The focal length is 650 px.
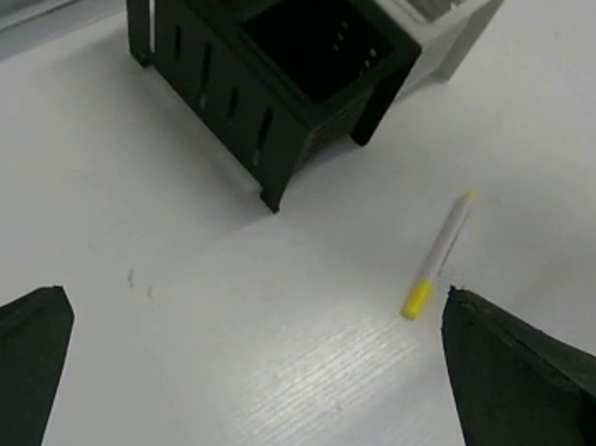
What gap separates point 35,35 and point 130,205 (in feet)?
0.61

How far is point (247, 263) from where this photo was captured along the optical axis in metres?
0.49

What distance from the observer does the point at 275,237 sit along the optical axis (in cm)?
50.8

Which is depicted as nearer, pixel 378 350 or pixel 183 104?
pixel 378 350

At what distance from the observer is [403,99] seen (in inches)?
22.93

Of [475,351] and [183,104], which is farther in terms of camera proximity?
[183,104]

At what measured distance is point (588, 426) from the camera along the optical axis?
82 mm

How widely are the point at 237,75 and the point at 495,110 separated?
10.93 inches

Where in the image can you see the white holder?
(473, 20)

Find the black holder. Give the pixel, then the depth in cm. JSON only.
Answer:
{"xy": [240, 90], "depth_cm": 43.4}

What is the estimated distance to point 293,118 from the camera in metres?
0.41

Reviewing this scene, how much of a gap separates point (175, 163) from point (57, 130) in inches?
3.80

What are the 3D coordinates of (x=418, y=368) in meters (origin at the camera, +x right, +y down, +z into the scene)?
(0.090, 0.108, 0.488)

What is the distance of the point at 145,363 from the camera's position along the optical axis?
1.485 ft

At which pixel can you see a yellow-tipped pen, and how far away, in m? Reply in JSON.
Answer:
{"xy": [437, 253], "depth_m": 0.527}

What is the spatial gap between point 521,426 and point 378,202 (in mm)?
438

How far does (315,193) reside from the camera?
0.53 m

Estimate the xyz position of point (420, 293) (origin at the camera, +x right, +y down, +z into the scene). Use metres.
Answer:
(0.094, 0.055, 0.506)

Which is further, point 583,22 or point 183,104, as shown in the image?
point 583,22

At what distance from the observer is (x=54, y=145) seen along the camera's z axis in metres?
0.50
